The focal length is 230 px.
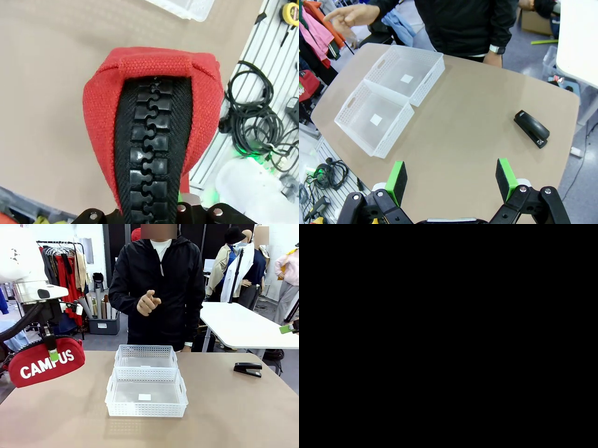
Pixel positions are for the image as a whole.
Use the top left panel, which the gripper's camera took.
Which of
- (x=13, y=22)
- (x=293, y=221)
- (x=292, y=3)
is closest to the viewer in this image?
(x=13, y=22)

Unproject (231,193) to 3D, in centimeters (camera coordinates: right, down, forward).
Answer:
(21.0, 20.7, 52.9)

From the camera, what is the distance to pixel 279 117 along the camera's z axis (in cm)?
53.3

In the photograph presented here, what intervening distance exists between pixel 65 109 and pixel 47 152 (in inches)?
3.54

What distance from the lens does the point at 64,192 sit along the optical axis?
1.328 ft

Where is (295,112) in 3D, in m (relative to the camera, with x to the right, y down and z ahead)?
(0.401, -0.002, 0.537)

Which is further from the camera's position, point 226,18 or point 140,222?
point 226,18

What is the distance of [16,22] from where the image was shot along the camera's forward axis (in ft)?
1.013

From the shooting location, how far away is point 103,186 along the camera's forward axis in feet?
1.350

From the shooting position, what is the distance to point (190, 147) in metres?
0.083

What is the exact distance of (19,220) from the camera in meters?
1.218

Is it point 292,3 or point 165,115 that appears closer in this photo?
point 165,115

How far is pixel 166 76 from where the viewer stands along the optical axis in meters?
0.088

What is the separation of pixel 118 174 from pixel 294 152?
2.248ft

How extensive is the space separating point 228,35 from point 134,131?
351 millimetres

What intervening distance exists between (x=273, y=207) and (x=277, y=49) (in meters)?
0.397

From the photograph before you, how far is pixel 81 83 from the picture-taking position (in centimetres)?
35.5
